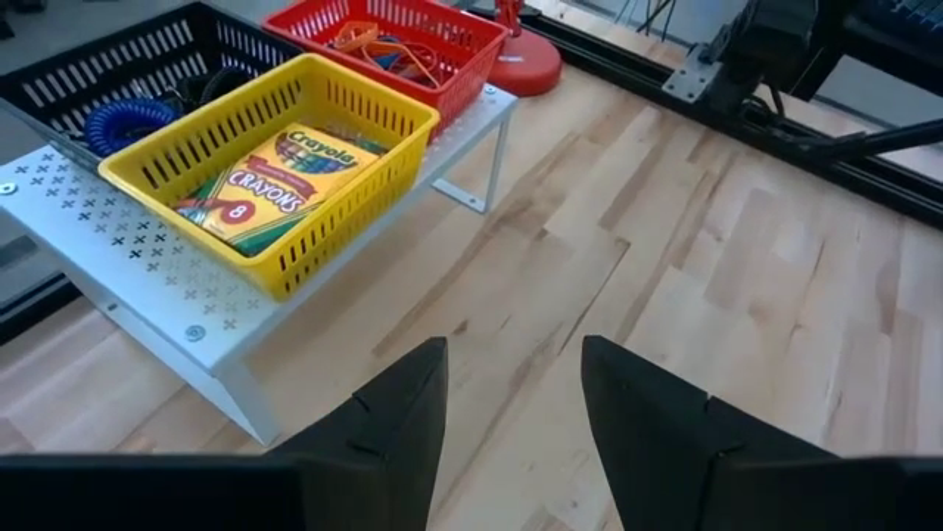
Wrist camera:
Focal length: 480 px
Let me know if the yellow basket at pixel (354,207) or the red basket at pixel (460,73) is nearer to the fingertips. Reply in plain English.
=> The yellow basket is nearer.
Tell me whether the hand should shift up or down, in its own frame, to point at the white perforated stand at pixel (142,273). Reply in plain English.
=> Move down.
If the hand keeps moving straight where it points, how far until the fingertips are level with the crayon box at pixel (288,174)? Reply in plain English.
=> Looks like 18.1 centimetres.
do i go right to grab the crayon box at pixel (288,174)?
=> No
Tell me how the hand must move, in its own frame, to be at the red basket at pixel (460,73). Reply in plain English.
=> Shift 2.2 centimetres left, 7.1 centimetres up and 26.2 centimetres forward.
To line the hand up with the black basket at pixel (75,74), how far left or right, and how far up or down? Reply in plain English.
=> Approximately 26.8 centimetres left and 7.0 centimetres up.
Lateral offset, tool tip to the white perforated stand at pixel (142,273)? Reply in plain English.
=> Maybe 20.0 centimetres left.
